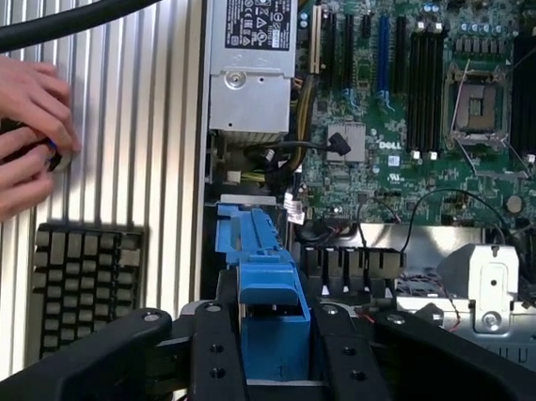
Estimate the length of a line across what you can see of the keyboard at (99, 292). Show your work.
True size: about 12.4 cm
Endpoints: (32, 289), (138, 294)
Size in pixels = sqrt((138 - 32)^2 + (294 - 289)^2) = 106 px
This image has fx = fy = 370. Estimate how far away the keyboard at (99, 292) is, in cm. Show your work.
Distance from the camera = focal length * true size / size in pixels = 370 * 12.4 / 106 = 43.3 cm
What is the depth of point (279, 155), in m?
0.44
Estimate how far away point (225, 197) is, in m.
0.30
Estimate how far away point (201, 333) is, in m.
0.09
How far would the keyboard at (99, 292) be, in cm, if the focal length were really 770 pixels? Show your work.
Distance from the camera = focal length * true size / size in pixels = 770 * 12.4 / 106 = 90.1 cm
